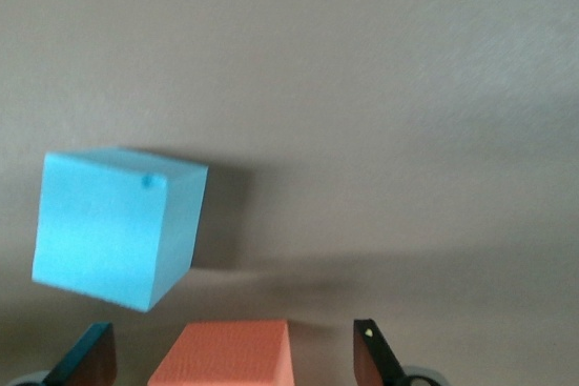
How far must I push the gripper forward so the fingertips line up with the orange block at pixel (225, 376)?
Answer:
Around 1.1 cm to go.
How far must the end effector move forward until its tips are level with the light blue block at pixel (120, 208)?
Answer:
Roughly 1.6 cm.
The gripper must shift which way to line up with the light blue block at pixel (120, 208), left or right?
Answer:
Going by the photo, left.
What's the left-right and up-down distance between where the gripper is pointing and the orange block at pixel (225, 376)?
Answer:
The move is 0.5 cm to the left and 2.9 cm down.
